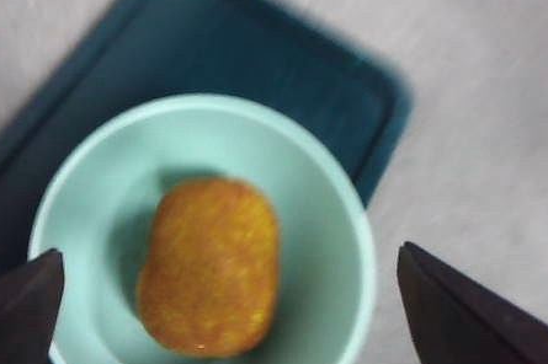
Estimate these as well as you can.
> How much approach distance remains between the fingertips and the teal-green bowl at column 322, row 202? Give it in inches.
3.9 in
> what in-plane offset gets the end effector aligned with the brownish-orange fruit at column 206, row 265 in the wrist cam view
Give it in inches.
0.4 in to the left, then 2.0 in down
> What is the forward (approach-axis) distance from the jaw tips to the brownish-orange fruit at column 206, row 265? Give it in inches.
2.8 in
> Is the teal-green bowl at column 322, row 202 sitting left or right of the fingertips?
right
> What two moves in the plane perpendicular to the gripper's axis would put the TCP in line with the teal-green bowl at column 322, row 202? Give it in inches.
1.4 in to the right, then 1.5 in down
